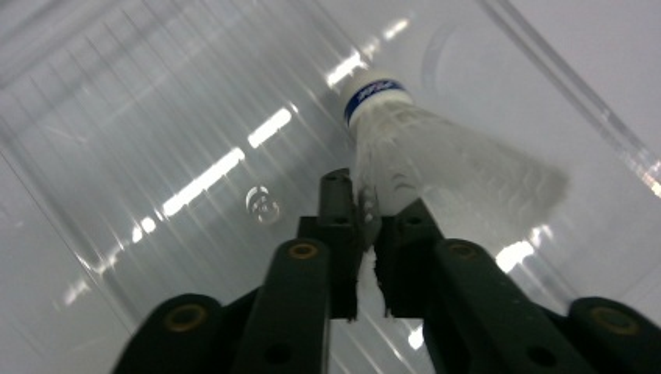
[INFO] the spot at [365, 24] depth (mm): 155
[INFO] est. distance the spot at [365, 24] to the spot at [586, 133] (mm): 110
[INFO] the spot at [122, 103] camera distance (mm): 153
